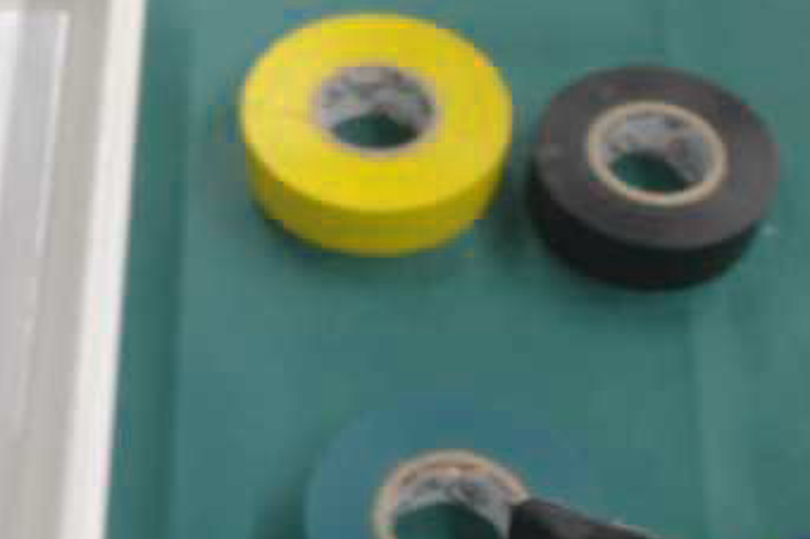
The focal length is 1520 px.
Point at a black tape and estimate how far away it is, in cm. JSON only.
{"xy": [634, 242], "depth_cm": 39.5}
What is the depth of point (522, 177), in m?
0.430
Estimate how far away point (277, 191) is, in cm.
41.1
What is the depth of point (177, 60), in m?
0.455
